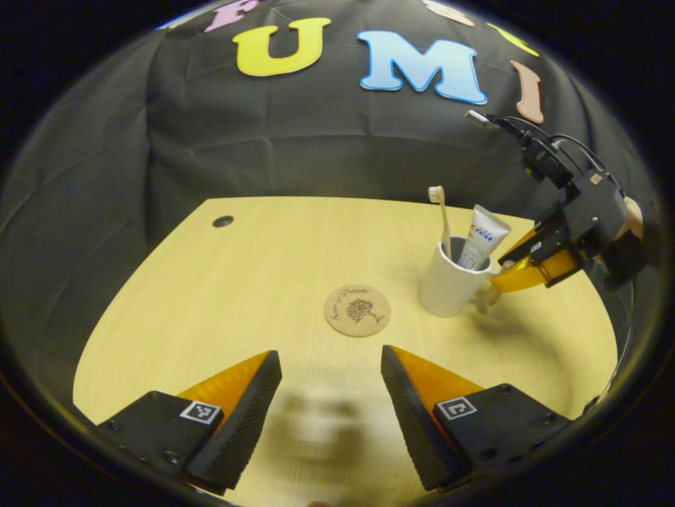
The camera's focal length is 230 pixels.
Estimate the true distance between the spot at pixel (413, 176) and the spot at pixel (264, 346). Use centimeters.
71.5 cm
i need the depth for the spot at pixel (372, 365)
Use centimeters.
24.6 cm
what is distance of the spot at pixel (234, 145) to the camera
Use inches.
26.5 in
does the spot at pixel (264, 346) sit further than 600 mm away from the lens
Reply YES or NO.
NO
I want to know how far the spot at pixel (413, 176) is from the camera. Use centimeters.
69.5 cm
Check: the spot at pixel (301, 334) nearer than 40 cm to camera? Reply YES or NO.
YES
